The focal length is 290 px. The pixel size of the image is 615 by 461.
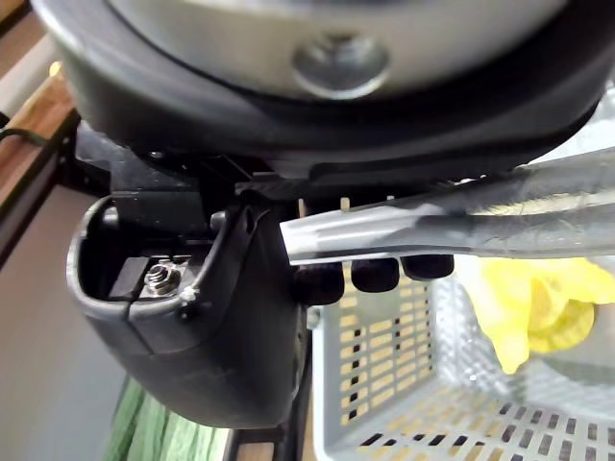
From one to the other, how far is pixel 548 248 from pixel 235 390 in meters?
0.082

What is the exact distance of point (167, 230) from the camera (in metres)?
0.067

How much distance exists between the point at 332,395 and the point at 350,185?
25.6cm

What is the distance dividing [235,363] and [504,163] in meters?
0.072

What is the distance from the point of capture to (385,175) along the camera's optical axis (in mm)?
66

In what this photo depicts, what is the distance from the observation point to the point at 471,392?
13.16 inches

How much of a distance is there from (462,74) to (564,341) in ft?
1.085

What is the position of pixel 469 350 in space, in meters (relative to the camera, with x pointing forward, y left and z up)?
(0.343, -0.185, -0.137)

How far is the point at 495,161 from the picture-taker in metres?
0.060

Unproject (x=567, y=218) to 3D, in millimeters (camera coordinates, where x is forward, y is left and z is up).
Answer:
(67, -59, 4)

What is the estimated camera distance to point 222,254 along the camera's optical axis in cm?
6.2

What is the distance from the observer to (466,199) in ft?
0.251

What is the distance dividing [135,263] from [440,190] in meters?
0.077

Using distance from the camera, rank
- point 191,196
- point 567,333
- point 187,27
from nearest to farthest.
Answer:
point 187,27 → point 191,196 → point 567,333

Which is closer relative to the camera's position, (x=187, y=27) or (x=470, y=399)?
(x=187, y=27)

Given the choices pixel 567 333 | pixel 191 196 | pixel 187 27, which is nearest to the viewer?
pixel 187 27

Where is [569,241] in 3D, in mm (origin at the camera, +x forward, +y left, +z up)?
(68, -60, -2)

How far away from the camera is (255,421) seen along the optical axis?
0.251 feet

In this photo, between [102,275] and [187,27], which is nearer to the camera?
[187,27]

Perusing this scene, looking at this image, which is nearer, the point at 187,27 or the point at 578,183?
the point at 187,27

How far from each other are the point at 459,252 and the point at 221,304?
0.064m

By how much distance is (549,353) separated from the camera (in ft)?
0.957

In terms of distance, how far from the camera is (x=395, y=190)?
8.0 cm
